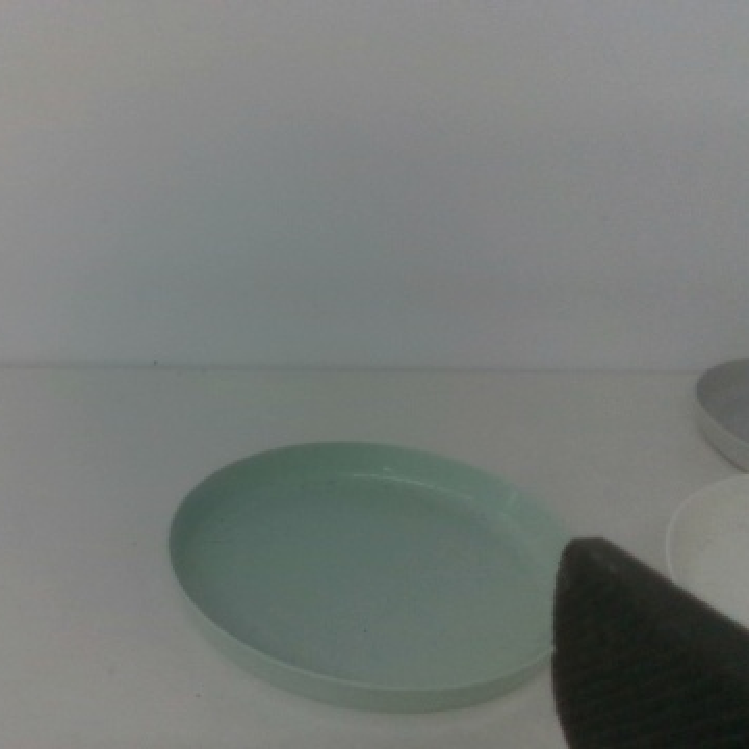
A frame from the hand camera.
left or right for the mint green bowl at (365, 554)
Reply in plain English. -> Measured against the claw, the mint green bowl at (365, 554) lies right.
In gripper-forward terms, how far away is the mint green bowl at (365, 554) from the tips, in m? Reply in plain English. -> The gripper's remaining advance to be level with the mint green bowl at (365, 554) is 0.288 meters.
